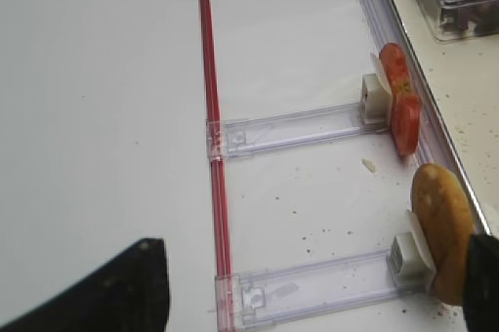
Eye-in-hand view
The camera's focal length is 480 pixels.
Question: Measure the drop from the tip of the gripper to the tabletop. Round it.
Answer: 0.21 m.

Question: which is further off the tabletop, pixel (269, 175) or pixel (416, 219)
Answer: Pixel (416, 219).

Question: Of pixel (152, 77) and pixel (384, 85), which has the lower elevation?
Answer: Pixel (152, 77).

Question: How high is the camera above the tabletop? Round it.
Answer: 0.33 m.

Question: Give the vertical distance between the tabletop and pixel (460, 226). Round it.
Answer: 0.09 m.

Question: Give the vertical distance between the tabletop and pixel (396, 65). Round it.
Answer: 0.06 m.

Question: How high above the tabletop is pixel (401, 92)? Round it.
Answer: 0.05 m.

